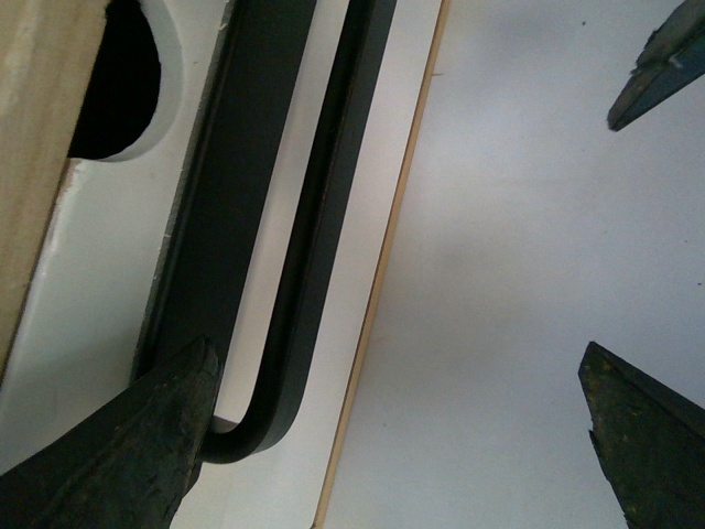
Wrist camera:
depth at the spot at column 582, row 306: 0.223 meters.
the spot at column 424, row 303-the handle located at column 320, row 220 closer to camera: The handle located at column 320, row 220.
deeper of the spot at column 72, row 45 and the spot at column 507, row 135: The spot at column 507, row 135.
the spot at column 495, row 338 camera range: 0.238 meters.
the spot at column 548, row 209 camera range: 0.237 meters.
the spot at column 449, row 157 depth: 0.263 meters.
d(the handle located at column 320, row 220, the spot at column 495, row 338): 0.172 meters.
